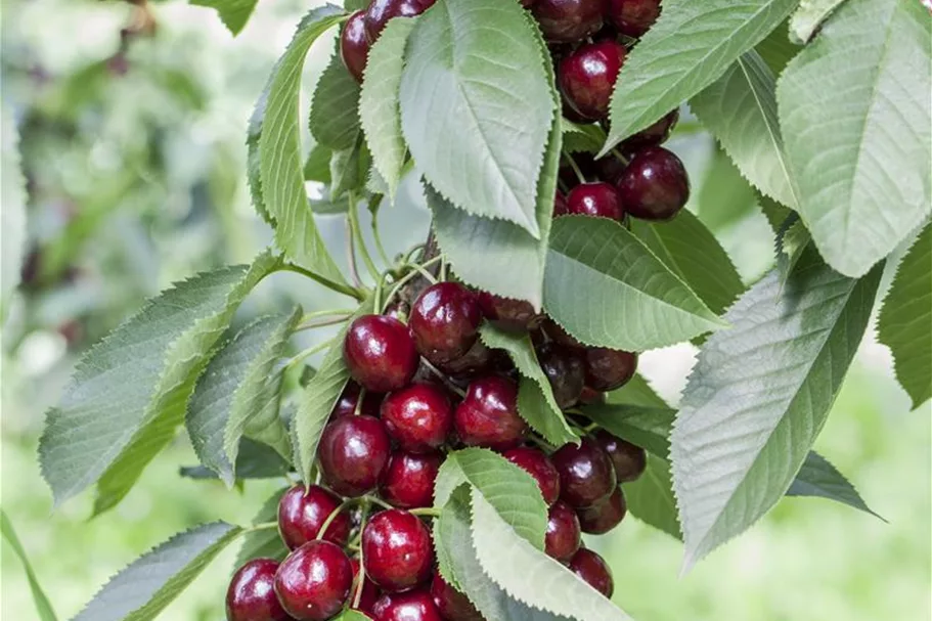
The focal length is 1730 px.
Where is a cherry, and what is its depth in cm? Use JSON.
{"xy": [397, 550], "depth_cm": 53.5}
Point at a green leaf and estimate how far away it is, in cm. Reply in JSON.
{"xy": [762, 398], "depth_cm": 52.8}
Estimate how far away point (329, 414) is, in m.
0.573
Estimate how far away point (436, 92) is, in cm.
50.6
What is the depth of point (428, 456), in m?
0.564
